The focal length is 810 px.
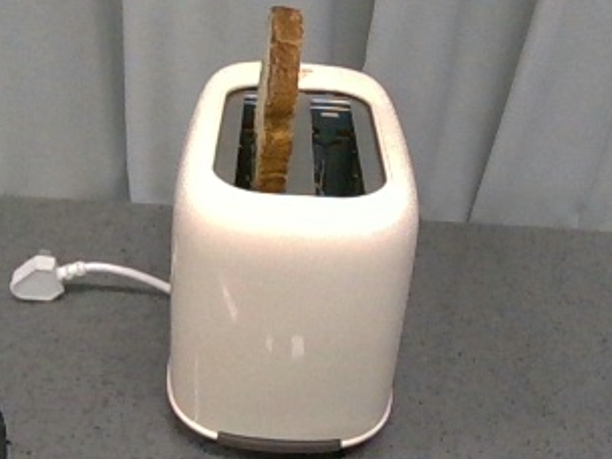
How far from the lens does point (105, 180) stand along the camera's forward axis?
73.6 centimetres

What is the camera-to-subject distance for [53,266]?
1.901 ft

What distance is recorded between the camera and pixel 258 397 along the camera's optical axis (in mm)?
440

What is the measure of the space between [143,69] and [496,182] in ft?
1.049

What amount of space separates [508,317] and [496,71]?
20.9 centimetres

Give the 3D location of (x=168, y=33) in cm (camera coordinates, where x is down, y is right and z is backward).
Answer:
(-15.9, -11.3, -65.9)

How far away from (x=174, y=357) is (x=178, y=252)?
0.072 meters

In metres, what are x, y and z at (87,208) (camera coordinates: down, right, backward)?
(-0.019, -0.196, -0.714)

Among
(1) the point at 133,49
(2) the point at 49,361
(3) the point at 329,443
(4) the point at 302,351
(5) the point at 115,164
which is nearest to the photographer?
(4) the point at 302,351

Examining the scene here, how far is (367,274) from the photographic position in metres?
0.408

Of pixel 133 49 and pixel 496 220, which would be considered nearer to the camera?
pixel 133 49

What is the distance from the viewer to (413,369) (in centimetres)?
55.8

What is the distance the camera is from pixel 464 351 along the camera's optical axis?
1.907 feet

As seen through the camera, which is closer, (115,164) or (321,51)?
(321,51)

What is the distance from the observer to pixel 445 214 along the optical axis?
0.749m

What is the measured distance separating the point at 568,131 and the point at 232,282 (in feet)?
1.316

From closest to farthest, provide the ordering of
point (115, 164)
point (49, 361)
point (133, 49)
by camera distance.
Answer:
point (49, 361)
point (133, 49)
point (115, 164)

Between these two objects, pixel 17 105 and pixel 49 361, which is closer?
pixel 49 361

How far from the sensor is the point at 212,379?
0.440 metres

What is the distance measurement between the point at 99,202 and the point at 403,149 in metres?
0.355

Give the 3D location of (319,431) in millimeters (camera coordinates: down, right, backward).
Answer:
(115, 7, -454)

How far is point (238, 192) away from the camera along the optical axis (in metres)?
0.401

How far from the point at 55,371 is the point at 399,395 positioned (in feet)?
0.753
